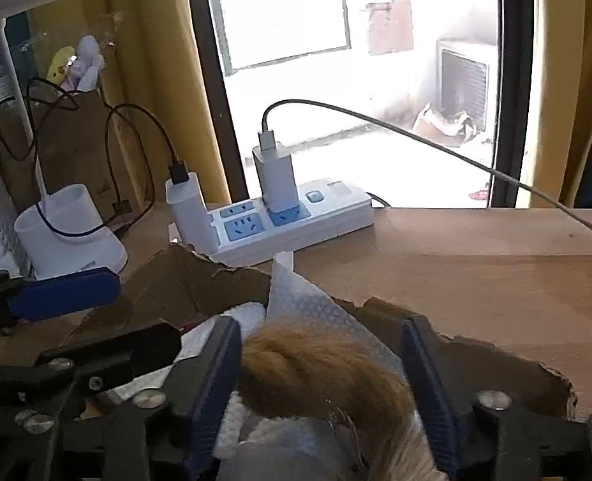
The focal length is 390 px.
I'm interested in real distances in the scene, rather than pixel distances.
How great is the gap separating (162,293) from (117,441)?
8.41 inches

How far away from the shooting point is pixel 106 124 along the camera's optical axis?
1.218 ft

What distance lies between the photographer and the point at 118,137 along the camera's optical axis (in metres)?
0.391

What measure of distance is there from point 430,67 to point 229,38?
1035mm

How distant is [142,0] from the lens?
38.4cm

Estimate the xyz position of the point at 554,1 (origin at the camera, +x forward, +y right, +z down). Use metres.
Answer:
(0.540, 0.501, -0.465)

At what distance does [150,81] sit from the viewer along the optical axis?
0.453 metres

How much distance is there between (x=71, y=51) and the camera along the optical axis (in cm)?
34.2

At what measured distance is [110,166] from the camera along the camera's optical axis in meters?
0.403

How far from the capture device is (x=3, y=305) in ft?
0.476

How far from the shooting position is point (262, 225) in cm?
34.8

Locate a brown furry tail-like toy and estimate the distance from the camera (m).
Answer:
[326,377], 0.143 m

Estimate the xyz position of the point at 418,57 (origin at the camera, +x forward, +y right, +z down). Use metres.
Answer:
(1.794, 0.620, -0.936)

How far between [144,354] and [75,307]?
0.233 ft

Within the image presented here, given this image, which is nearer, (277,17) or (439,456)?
(439,456)

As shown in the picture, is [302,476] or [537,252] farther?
[537,252]

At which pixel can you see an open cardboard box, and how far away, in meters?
[530,370], 0.147 meters

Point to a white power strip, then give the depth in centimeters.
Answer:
(289, 218), 35.0 centimeters

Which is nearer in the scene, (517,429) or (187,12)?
(517,429)

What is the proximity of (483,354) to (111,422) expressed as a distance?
6.03 inches
